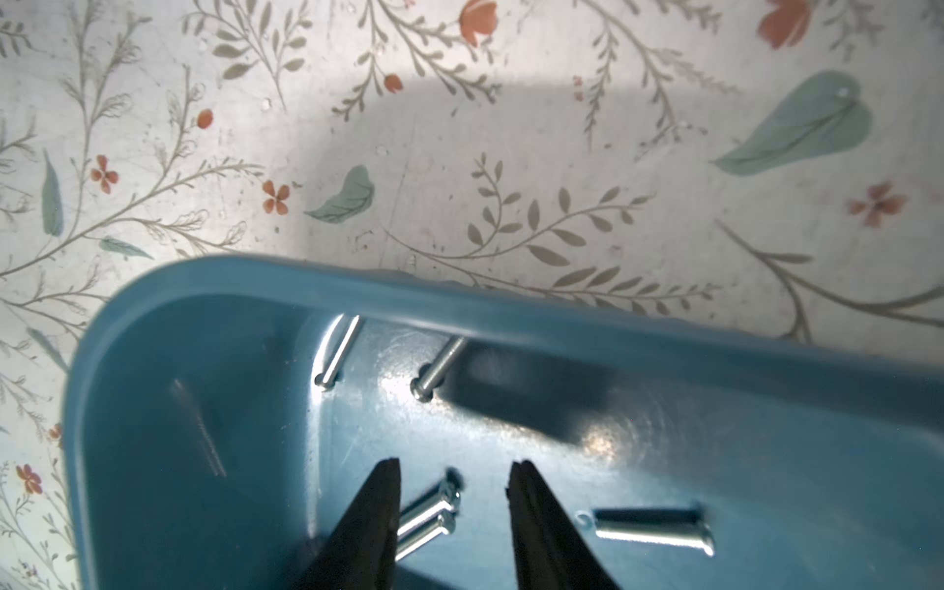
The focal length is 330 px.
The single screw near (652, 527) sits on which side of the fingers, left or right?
right
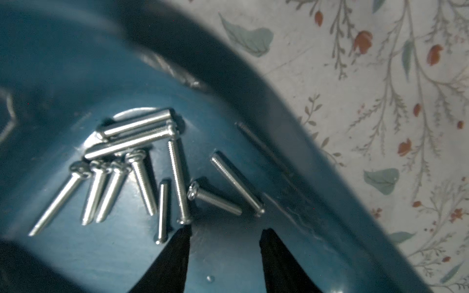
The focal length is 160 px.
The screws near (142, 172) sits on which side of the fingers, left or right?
left
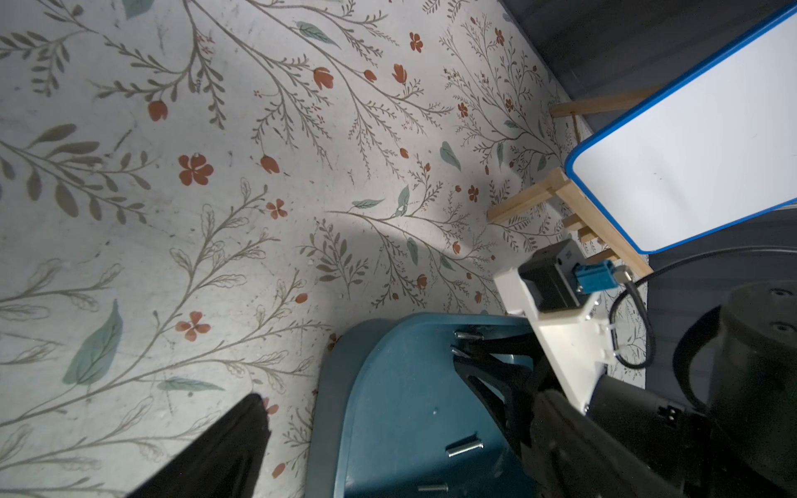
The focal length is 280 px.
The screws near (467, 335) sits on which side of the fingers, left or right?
right
